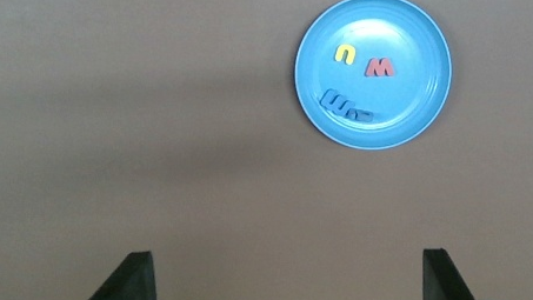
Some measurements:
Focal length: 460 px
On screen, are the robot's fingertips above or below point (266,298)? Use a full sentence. The robot's fingertips appear above point (266,298) in the frame.
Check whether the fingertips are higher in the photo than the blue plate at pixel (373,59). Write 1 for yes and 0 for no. 0.
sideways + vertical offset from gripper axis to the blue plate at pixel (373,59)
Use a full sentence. Aligning the claw with the blue plate at pixel (373,59) in gripper coordinates takes 84 mm right and 51 mm up.
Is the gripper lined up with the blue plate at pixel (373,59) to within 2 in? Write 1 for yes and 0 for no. 0
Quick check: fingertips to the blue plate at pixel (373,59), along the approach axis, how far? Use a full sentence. In the pointing direction, the distance still to close between the jaws and the blue plate at pixel (373,59) is 434 mm.
